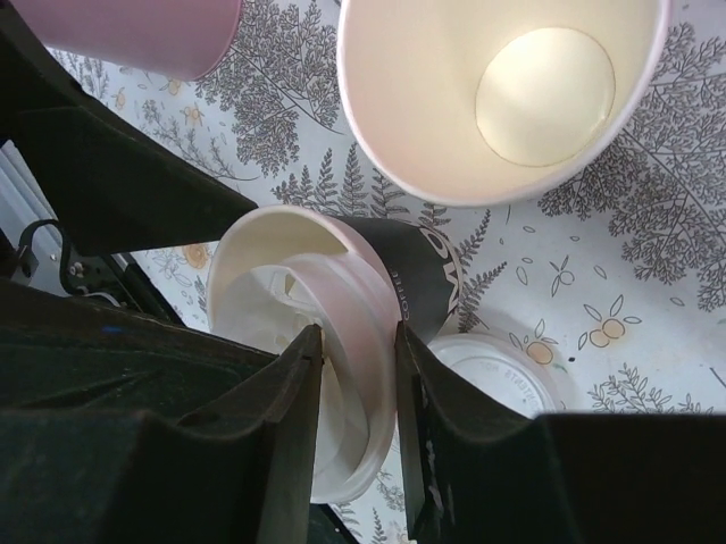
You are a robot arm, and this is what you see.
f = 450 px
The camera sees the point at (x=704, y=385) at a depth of 194 millimetres.
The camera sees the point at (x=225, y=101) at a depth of 306 millimetres.
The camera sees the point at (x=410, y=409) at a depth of 93 millimetres.
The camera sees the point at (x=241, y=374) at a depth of 118 millimetres.
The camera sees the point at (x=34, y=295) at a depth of 91 millimetres.
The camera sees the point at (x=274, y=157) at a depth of 293 millimetres.
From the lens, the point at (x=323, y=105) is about 268 millimetres away.
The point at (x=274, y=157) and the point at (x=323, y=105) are 49 millimetres apart.
